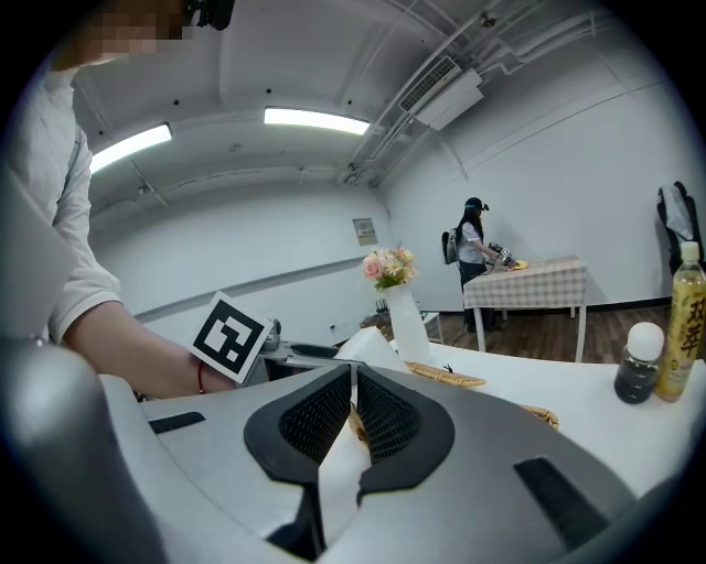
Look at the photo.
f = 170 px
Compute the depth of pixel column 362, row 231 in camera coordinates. Around 121.8 inches
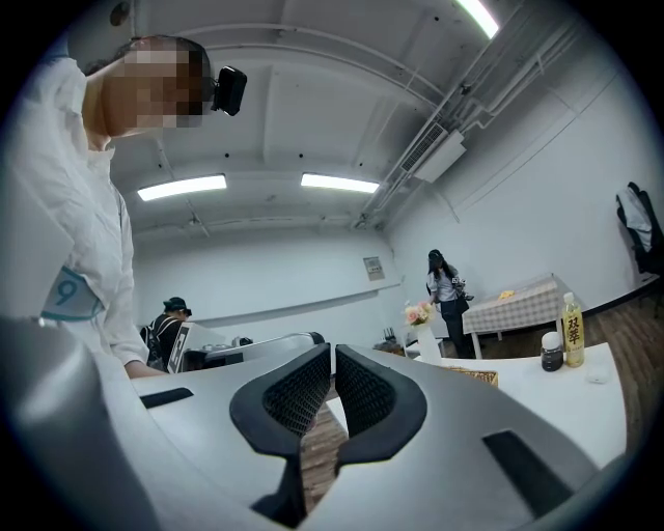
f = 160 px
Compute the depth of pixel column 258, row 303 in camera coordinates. Around 98.2 inches
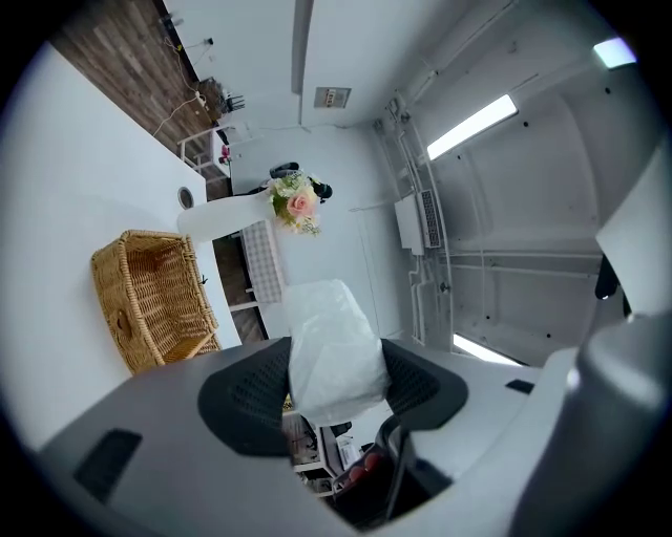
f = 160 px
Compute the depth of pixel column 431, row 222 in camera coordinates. Around 82.2 inches
